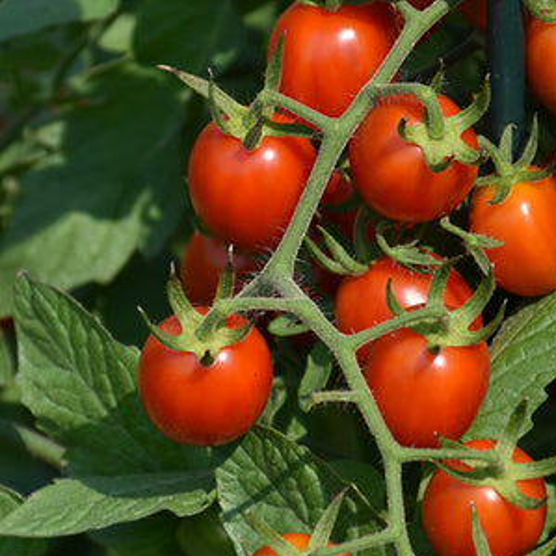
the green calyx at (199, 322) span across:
21 millimeters.
